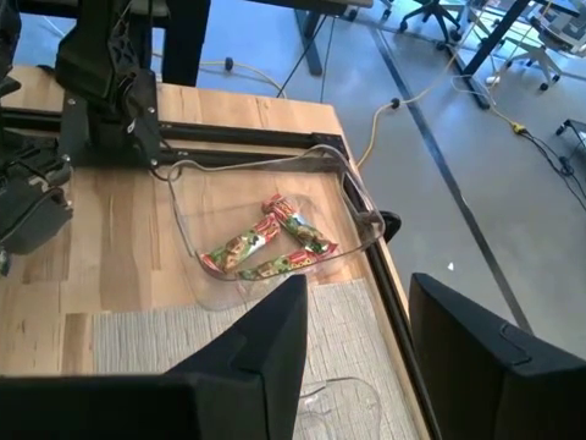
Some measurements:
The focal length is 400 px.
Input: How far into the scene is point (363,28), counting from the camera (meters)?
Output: The depth at point (363,28) is 3.06 metres.
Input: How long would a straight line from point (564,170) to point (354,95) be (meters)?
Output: The segment joining point (564,170) and point (354,95) has a length of 1.65 metres.
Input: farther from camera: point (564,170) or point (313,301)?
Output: Between point (564,170) and point (313,301), the one lying at greater depth is point (564,170).
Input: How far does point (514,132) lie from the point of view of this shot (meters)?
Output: Point (514,132) is at a depth of 2.80 metres.
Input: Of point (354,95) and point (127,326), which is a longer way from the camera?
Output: Between point (354,95) and point (127,326), the object deeper in the scene is point (354,95).
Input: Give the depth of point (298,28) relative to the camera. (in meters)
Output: The distance between the lens and point (298,28) is 2.79 metres.
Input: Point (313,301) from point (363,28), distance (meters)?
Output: Point (313,301) and point (363,28) are 3.03 metres apart.
